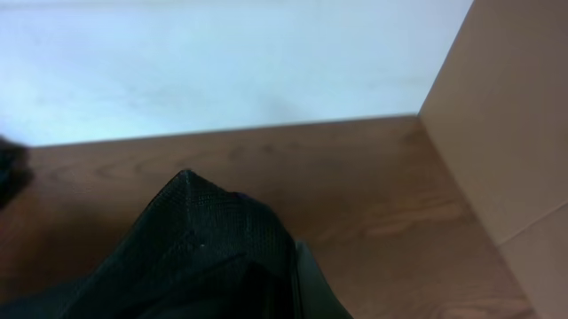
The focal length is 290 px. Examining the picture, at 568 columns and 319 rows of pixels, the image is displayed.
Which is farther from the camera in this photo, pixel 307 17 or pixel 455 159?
pixel 455 159

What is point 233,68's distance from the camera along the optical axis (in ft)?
2.137

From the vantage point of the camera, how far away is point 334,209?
2.157 ft

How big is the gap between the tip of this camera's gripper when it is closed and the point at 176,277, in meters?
0.035

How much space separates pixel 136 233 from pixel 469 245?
0.698 metres

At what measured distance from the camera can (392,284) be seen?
1.832 feet

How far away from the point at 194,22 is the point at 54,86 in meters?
0.354

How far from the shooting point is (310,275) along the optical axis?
7.2 cm

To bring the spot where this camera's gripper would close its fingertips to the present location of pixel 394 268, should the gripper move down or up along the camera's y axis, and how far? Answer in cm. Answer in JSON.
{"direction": "down", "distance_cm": 18.9}

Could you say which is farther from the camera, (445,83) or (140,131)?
(140,131)

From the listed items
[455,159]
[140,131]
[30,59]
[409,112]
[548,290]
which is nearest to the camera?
[548,290]

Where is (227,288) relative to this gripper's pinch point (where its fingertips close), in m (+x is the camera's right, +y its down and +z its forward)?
(-0.018, 0.009, 0.002)

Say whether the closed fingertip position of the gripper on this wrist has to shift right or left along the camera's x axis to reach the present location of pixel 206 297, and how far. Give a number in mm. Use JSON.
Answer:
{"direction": "left", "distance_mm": 25}

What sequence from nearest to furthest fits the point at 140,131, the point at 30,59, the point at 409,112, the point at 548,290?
the point at 548,290 < the point at 30,59 < the point at 140,131 < the point at 409,112

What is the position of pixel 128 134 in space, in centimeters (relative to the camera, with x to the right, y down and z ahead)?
(-41.0, -6.4, 76.8)

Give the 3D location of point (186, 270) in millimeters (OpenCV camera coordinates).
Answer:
(-32, 38, 96)

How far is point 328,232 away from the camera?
0.624m

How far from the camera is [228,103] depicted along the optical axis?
2.388 feet

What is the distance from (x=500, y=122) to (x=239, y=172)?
0.568m

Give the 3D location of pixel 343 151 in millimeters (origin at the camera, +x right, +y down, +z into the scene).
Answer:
(165, -16, 760)

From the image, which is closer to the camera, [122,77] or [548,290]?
[548,290]

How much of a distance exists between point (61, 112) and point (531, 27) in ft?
3.195

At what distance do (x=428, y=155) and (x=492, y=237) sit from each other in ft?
0.776

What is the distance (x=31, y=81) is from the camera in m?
0.612

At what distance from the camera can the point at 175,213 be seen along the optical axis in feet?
0.321

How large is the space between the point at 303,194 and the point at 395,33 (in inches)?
16.36

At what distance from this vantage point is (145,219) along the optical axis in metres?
0.098
